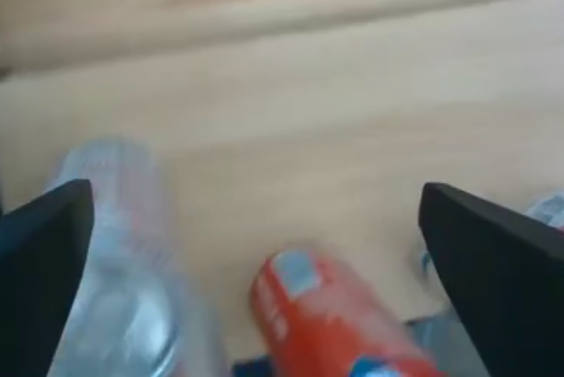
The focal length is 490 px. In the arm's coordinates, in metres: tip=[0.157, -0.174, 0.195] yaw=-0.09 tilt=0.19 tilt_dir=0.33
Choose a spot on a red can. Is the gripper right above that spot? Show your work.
Red can: pixel (338, 340)
Spot straight below the gripper: (182, 75)
Error right in the image ≈ 0.053 m
Error up in the image ≈ -0.096 m
Image right, in the arm's axes = (cos(yaw), sin(yaw)) = (cos(-0.09), sin(-0.09)) = (0.996, -0.090)
Image up, in the arm's axes = (-sin(yaw), cos(yaw)) = (0.090, 0.996)
Move = error right × image right + error up × image up = 0.053 × (0.996, -0.090) + (-0.096) × (0.090, 0.996) = (0.044, -0.100) m
Target = tip + move = (0.157, -0.174) + (0.044, -0.100) = (0.201, -0.274) m
Length of the move = √(0.044² + (-0.100)²) = 0.109 m
Lined up (within 0.02 m)? 0.109 ≥ 0.02, so no
